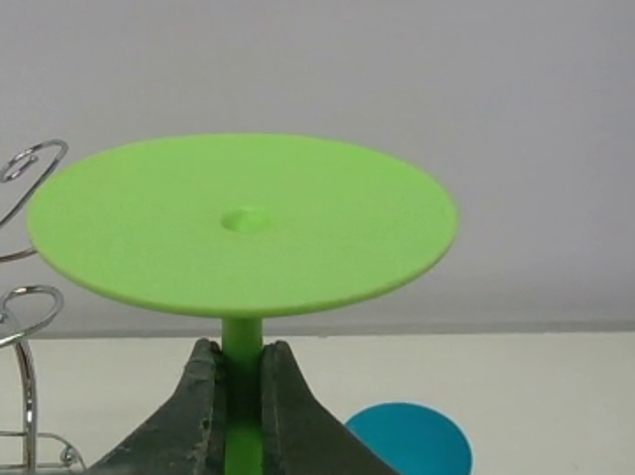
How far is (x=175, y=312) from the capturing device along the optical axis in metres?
0.10

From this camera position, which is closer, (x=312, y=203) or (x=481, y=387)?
(x=312, y=203)

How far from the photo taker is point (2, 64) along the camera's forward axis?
66.6 cm

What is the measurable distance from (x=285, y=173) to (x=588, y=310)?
2.280 feet

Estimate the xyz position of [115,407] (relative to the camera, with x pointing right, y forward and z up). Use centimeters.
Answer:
(-21.5, 70.2, -18.0)

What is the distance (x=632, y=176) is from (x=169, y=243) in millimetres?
649

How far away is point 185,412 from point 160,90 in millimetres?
609

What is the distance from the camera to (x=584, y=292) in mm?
745

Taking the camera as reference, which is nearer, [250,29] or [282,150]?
[282,150]

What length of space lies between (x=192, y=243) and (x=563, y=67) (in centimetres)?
58.3

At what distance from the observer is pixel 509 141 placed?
664 mm

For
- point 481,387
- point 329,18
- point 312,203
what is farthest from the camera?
point 481,387

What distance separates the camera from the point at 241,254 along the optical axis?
10.8 centimetres

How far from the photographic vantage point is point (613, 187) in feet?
2.23

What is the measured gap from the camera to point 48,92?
678 millimetres

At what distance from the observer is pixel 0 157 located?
72.3cm

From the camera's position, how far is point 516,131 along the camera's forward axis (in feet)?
2.16

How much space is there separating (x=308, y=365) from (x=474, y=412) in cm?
17.8

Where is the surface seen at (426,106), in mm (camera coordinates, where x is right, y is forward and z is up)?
(99, 653, 120)

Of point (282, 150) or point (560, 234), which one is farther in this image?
point (560, 234)

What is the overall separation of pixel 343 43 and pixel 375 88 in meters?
0.05

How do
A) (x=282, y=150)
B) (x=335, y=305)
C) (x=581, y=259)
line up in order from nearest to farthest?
1. (x=335, y=305)
2. (x=282, y=150)
3. (x=581, y=259)

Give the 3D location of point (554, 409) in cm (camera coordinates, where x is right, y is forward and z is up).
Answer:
(21.8, 64.4, -15.9)
